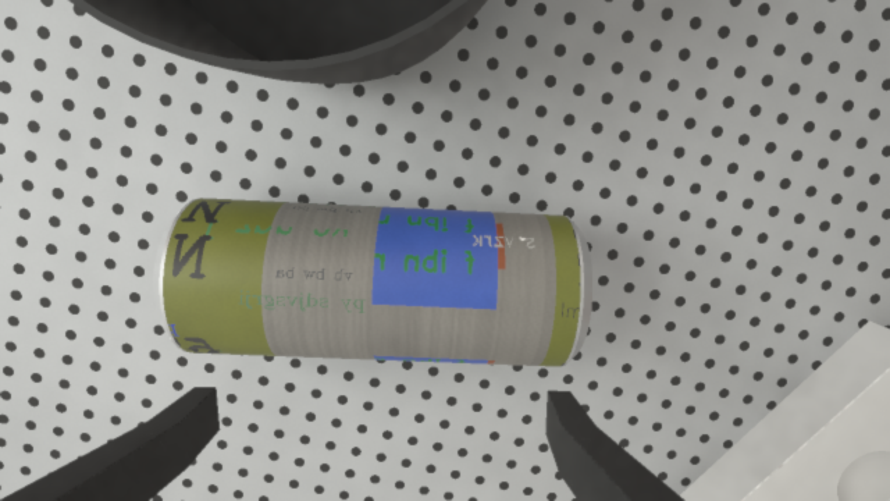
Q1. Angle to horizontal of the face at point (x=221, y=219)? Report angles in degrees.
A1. 58°.

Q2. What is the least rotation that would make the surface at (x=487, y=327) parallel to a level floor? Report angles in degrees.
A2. 12°.

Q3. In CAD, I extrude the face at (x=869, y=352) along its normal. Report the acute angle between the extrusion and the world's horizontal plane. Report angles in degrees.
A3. 0°.

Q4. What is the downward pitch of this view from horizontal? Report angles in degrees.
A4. 77°.

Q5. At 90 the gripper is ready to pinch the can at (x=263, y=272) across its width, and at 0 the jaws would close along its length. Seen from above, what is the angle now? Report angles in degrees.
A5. 3°.

